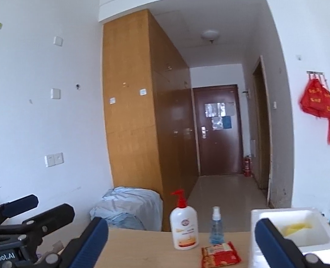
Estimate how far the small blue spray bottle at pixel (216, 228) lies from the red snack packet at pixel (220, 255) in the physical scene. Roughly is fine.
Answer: 0.1 m
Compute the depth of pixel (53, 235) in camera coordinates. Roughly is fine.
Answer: 1.1 m
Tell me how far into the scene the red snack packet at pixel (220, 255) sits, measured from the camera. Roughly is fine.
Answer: 0.4 m
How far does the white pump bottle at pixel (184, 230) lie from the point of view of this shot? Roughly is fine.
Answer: 0.5 m
